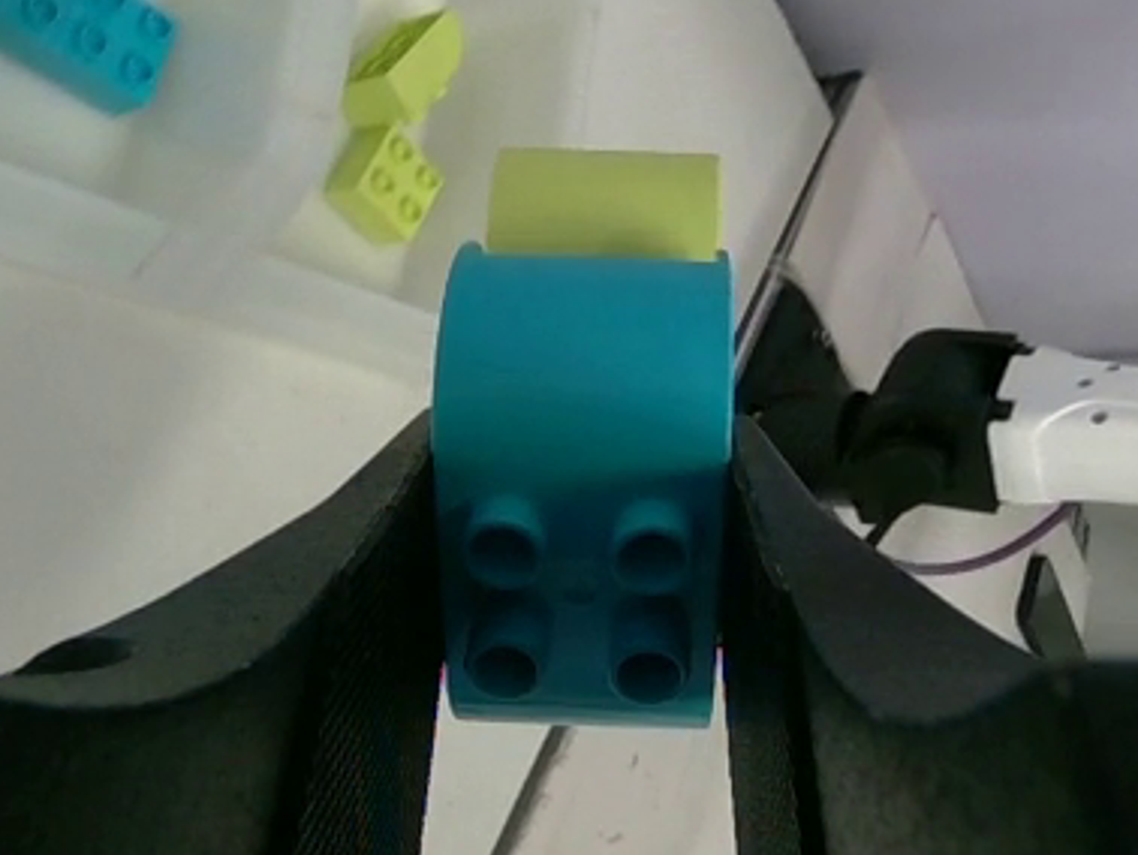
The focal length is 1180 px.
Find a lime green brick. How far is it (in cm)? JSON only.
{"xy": [606, 206], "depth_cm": 15.0}
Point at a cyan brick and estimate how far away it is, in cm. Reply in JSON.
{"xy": [579, 422], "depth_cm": 12.1}
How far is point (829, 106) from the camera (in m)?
0.79
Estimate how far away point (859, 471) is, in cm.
57.1
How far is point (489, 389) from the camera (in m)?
0.12
